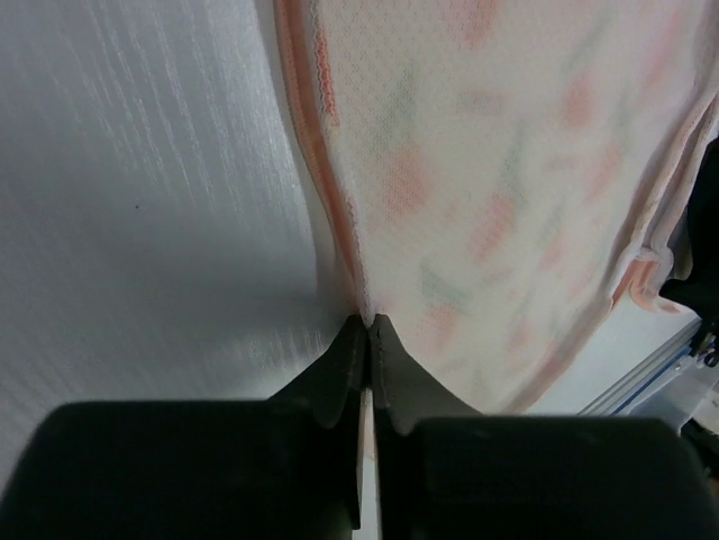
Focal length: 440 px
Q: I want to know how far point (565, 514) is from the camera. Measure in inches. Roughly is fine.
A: Approximately 1 in
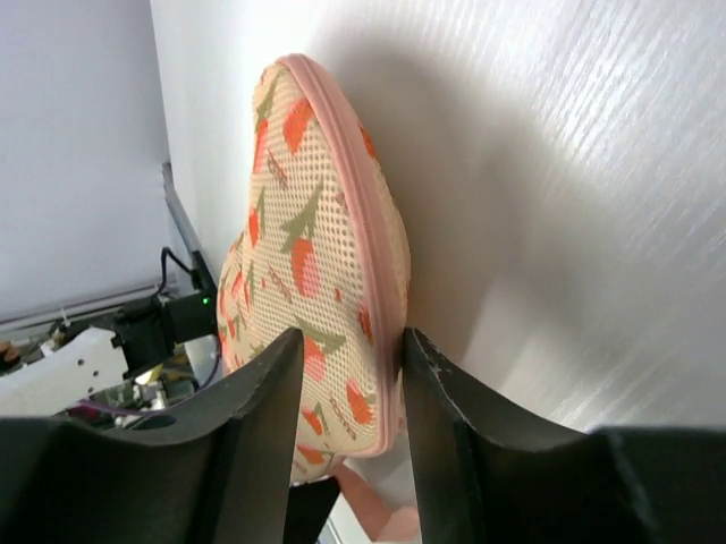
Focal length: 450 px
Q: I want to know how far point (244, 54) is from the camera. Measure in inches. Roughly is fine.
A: Approximately 12 in
